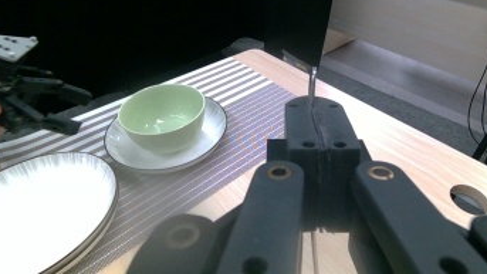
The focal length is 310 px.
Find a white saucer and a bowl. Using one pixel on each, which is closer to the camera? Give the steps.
White saucer: pixel (146, 162), depth ≈ 44.8 cm
Bowl: pixel (161, 112), depth ≈ 50.1 cm
Depths: 44.8 < 50.1
Answer: white saucer
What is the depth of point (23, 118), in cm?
38.3
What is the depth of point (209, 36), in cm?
171.8
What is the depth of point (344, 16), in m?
1.812
